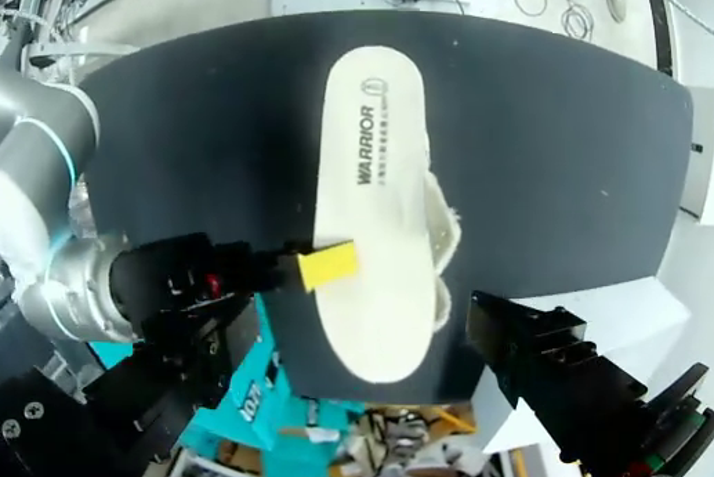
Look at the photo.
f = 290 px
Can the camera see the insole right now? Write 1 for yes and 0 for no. 1
